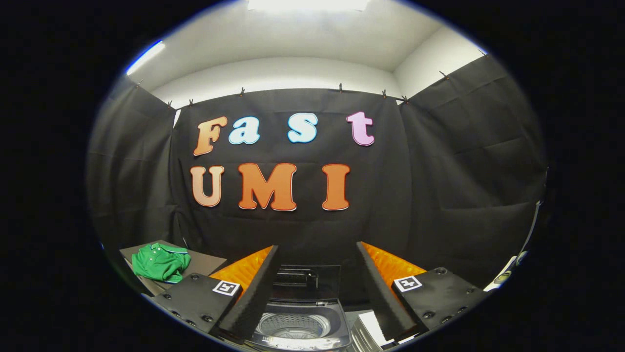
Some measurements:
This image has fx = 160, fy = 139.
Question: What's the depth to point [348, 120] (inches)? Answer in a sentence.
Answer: The picture puts point [348, 120] at a depth of 42.3 inches.

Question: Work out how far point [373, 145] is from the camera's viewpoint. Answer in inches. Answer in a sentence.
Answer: From the lens, point [373, 145] is about 41.4 inches away.

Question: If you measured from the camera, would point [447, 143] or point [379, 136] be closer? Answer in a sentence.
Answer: In this photo, of point [447, 143] and point [379, 136], the one closer to the camera is point [447, 143].

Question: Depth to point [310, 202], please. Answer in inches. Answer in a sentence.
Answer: The picture puts point [310, 202] at a depth of 37.5 inches.

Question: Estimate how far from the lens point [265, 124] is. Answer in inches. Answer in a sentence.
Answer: From the viewpoint of this photo, point [265, 124] is 41.6 inches away.

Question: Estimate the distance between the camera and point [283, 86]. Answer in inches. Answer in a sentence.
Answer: Along the camera's viewing axis, point [283, 86] is 48.3 inches out.

